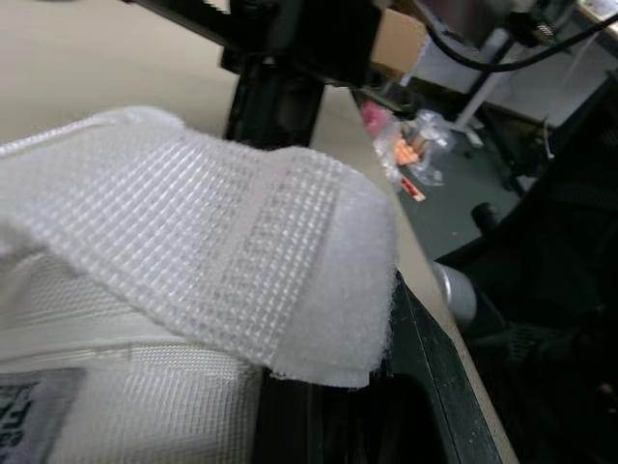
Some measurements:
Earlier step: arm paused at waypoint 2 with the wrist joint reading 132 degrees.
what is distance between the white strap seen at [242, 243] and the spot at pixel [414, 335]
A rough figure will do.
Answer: The distance separating the white strap seen at [242, 243] and the spot at pixel [414, 335] is roughly 3 cm.
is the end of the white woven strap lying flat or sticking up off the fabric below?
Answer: It's sticking up, lifted off the fabric below.
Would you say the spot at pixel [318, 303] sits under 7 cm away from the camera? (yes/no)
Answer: yes
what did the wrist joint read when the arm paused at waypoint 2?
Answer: 132 degrees
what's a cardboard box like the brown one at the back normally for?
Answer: packing and shipping things
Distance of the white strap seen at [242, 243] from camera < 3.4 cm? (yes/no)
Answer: no
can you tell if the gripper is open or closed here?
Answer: No, the gripper's jaws can't be made out clearly enough to say if it's open or closed.
